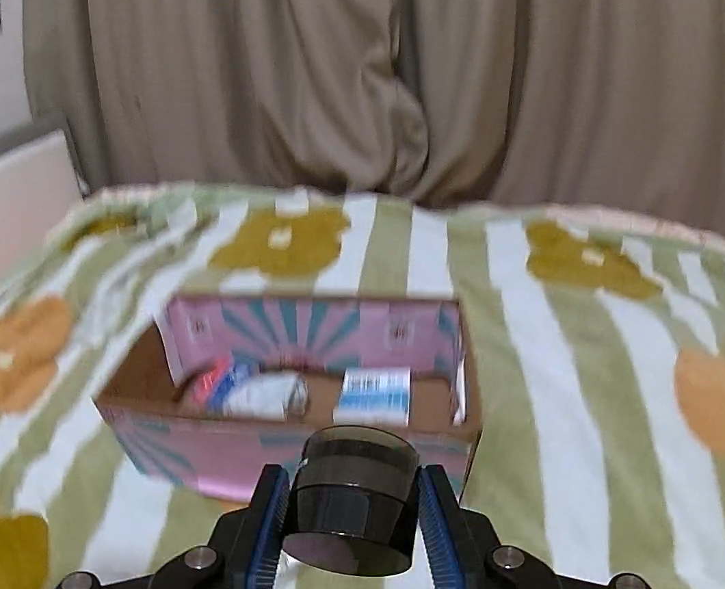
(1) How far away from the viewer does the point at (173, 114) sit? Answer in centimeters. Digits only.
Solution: 103.0
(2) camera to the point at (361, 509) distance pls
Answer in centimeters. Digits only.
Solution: 9.0
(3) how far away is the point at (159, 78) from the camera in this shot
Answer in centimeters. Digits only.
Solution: 98.2
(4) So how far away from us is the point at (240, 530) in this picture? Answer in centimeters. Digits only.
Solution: 7.5
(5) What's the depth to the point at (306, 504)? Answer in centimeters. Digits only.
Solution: 9.3
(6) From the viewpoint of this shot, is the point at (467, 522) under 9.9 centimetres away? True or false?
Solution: true
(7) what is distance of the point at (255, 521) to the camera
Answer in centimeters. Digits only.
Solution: 7.9
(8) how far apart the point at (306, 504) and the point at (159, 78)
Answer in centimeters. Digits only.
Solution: 124.6
